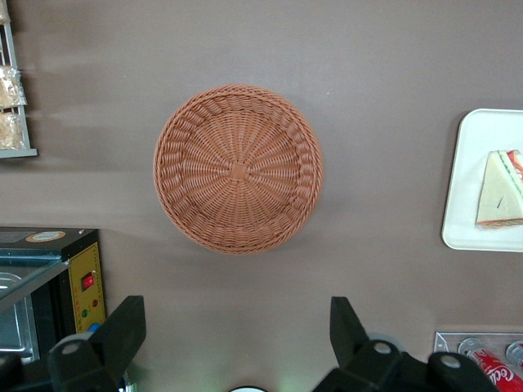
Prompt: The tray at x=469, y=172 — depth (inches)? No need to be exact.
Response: Approx. 23 inches

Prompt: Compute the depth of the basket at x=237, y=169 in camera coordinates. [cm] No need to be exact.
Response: Approx. 59 centimetres

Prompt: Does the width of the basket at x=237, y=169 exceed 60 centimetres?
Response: Nope

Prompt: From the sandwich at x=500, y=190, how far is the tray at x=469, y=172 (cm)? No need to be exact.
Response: Approx. 6 centimetres

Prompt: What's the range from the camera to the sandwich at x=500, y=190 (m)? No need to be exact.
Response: Approx. 0.55 metres

